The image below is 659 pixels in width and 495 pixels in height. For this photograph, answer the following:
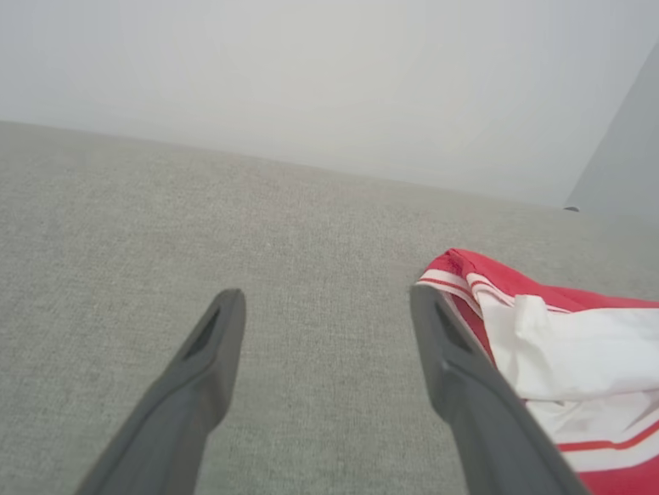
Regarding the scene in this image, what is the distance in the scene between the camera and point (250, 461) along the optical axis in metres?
0.187

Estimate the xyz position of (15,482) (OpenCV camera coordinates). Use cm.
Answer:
(-12.4, 9.3, 16.6)

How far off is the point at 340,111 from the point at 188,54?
22.4 centimetres

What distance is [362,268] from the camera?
298mm

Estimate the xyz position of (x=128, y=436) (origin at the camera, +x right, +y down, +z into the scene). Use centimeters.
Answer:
(-3.0, 2.8, 6.4)

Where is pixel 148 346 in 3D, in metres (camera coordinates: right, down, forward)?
(-0.094, 0.051, 0.222)

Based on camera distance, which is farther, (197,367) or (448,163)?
(448,163)

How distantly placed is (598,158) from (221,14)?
61.7cm

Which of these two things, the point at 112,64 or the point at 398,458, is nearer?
the point at 398,458

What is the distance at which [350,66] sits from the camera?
1.892 feet

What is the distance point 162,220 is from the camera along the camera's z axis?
0.306 meters

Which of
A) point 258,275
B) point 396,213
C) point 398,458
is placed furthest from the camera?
point 396,213

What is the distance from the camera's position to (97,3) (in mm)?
522

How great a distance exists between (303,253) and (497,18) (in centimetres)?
45.7

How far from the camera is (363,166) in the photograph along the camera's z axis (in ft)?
2.184

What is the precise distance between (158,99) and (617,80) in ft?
2.193

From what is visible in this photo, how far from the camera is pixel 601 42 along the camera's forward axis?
0.558 m

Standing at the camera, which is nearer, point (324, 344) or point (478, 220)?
point (324, 344)

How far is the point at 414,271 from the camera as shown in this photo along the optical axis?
0.305 metres

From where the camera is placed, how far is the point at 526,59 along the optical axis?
0.571m

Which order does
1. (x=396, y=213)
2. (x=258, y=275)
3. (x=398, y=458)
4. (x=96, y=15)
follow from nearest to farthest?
1. (x=398, y=458)
2. (x=258, y=275)
3. (x=396, y=213)
4. (x=96, y=15)

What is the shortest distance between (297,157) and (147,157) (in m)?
0.294

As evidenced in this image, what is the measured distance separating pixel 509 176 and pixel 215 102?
0.477m
